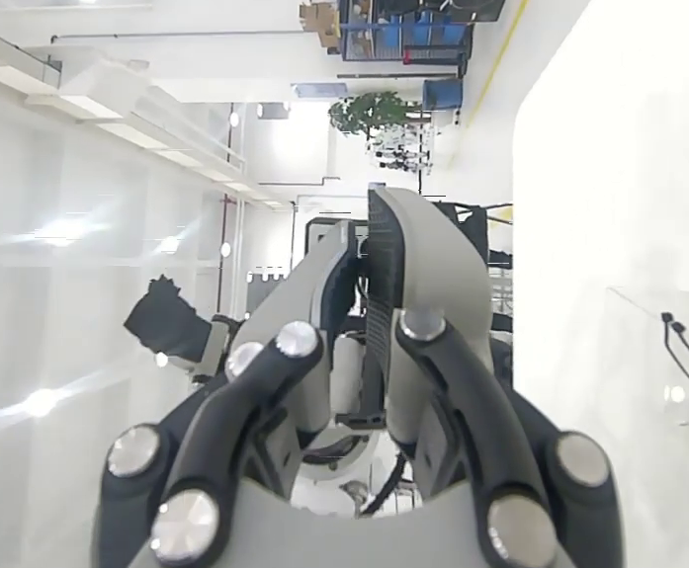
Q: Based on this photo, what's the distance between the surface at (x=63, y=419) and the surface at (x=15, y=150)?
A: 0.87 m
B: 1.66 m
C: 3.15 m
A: C: 3.15 m
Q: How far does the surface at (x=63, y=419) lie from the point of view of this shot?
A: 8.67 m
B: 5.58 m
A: B: 5.58 m
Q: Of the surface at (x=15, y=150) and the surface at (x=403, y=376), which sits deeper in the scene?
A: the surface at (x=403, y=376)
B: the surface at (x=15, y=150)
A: B: the surface at (x=15, y=150)
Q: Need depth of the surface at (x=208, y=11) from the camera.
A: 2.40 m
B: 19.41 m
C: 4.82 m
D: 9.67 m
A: C: 4.82 m
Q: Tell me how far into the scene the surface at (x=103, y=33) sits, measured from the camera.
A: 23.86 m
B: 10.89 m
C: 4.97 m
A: C: 4.97 m
